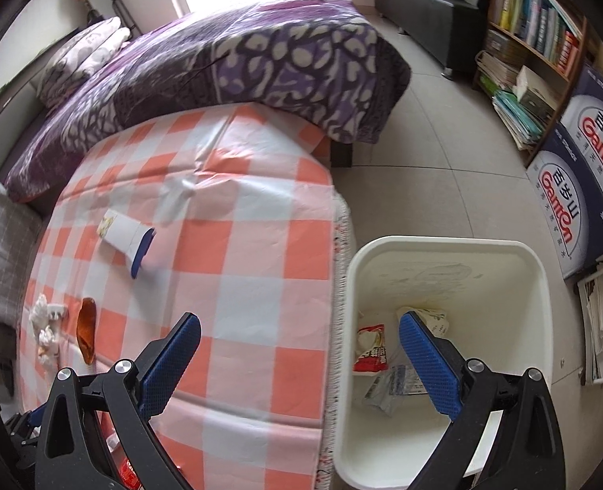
(1) Is the point at column 145, row 182 in front of the red wrapper @ column 371, row 346, as seen from the camera?
Solution: Yes.
(2) Which lies at the greater depth: the purple quilt @ column 262, row 56 or the point at column 138, row 373?
Solution: purple quilt @ column 262, row 56
(3) What depth would a depth sensor at the camera report for the point at column 278, row 426? (in cm) Leave out the unit.
Solution: 15.3
(4) What is the distance between the camera and the point at column 156, row 82? (in cm) Leave out the unit.
Solution: 33.6
